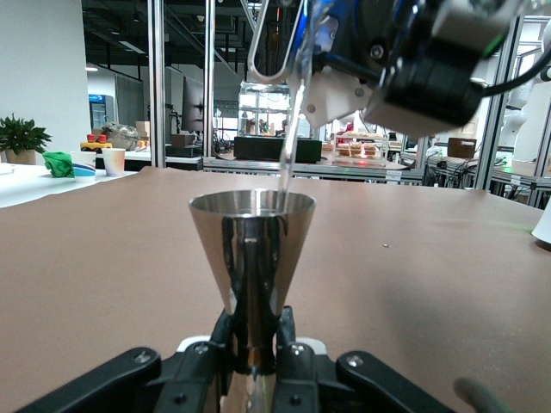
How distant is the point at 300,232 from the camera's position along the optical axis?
0.109m

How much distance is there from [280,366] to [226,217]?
52mm

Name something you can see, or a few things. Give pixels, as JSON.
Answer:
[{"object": "thin clear stream", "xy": [290, 142]}]

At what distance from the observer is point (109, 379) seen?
3.92 inches

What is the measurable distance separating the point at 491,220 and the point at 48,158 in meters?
1.206

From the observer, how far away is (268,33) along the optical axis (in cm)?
22.9

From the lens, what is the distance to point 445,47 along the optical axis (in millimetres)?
167

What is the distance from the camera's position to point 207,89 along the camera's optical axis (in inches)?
69.15

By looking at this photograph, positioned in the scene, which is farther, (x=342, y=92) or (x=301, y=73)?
(x=342, y=92)

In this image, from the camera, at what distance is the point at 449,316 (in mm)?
318

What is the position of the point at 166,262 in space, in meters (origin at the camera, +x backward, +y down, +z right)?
(-0.404, 0.064, -0.135)

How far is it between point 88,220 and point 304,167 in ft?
4.210

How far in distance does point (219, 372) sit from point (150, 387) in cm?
2.5

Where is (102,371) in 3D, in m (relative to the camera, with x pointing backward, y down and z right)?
(-0.104, 0.051, -0.055)

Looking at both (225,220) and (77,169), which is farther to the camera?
(77,169)

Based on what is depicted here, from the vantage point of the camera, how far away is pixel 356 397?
10.3 cm

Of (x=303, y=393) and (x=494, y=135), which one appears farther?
(x=494, y=135)

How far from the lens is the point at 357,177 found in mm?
1762
